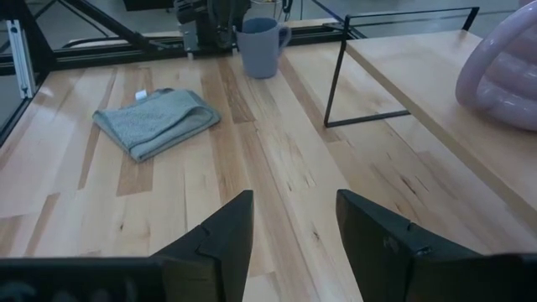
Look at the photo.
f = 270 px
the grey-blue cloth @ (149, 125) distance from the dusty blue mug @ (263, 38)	27 centimeters
